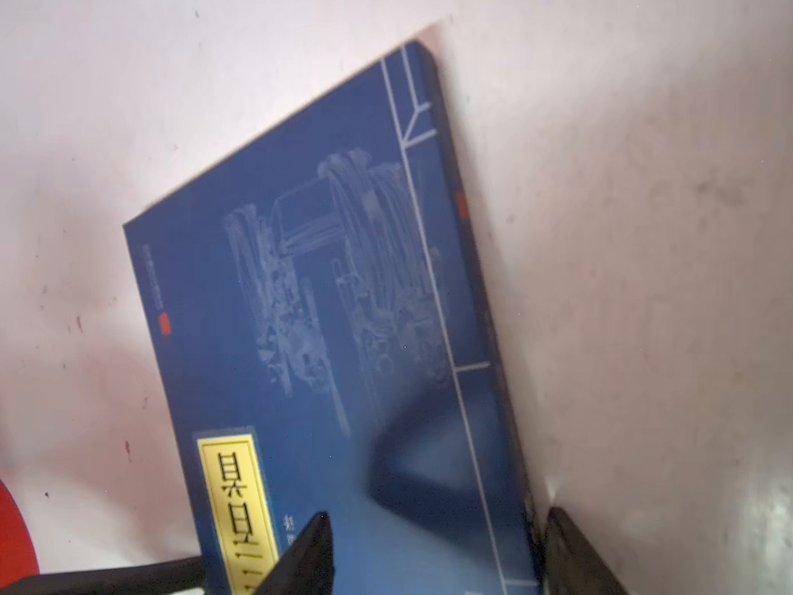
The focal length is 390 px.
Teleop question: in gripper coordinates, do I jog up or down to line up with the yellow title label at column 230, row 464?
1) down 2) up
1
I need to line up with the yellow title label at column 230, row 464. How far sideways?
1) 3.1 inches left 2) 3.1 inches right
1
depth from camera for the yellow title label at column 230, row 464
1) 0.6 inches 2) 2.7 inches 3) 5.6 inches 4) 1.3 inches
3
